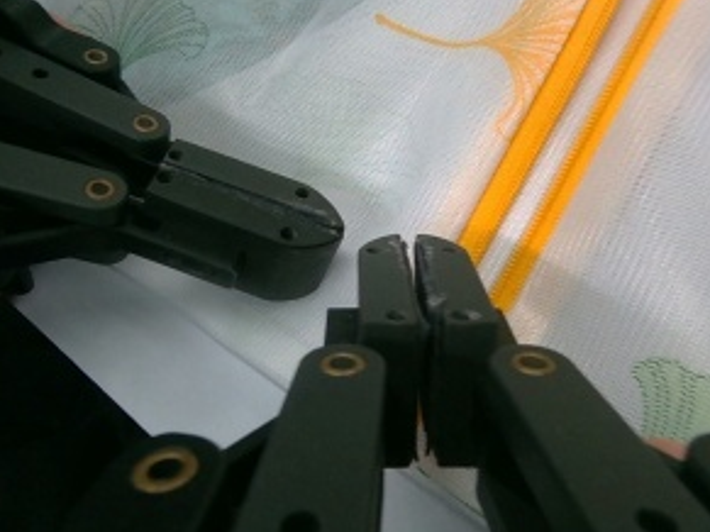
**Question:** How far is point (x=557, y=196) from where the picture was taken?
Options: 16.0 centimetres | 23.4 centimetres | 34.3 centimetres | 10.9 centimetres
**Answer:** 10.9 centimetres

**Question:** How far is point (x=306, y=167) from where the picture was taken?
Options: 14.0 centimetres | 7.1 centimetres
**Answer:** 14.0 centimetres

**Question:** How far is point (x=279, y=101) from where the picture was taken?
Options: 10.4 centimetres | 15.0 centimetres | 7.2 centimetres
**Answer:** 15.0 centimetres

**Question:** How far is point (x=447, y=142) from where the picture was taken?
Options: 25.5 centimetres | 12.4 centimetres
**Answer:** 12.4 centimetres

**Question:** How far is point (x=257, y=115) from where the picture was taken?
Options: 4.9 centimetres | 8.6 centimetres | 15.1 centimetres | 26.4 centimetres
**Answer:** 15.1 centimetres

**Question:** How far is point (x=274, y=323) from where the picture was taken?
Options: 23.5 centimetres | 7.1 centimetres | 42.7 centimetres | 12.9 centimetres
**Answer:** 12.9 centimetres

